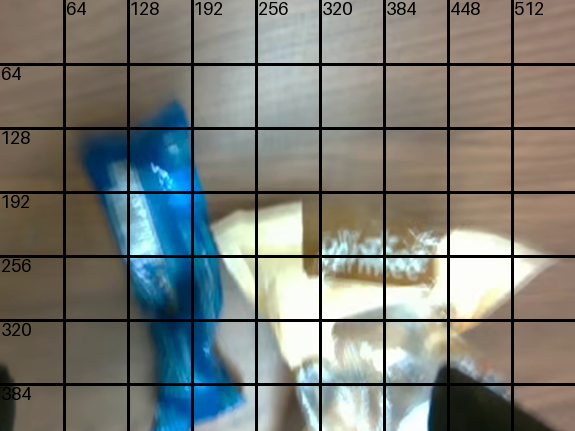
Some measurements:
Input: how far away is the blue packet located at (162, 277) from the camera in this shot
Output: 246 mm
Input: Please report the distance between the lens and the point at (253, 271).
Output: 256 mm
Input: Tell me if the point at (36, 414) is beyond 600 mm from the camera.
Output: no
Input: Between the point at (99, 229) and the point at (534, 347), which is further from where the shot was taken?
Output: the point at (534, 347)
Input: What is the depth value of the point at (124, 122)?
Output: 256 mm
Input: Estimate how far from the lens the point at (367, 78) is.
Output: 276 mm
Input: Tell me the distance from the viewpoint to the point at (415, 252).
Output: 257 mm
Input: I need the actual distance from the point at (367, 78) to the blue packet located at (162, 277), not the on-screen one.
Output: 162 mm
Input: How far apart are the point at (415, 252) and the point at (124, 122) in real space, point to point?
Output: 175 mm
